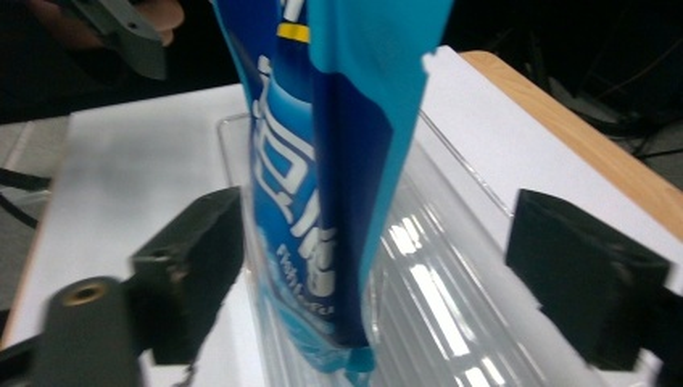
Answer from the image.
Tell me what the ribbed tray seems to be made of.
Clear plastic
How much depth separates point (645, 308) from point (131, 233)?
23.5 centimeters.
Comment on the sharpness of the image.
Somewhat blurry and soft
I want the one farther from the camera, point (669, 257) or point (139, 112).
Point (139, 112).
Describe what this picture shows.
A blue package with white lettering stands over a clear ribbed tray on a white surface, with dark gripper fingers on either side.
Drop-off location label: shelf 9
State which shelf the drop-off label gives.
The drop-off label gives shelf 9.
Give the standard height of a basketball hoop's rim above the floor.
10 feet (about 3.05 m)
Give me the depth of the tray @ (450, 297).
25.5 centimeters.
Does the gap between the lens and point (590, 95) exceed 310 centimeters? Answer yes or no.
No.
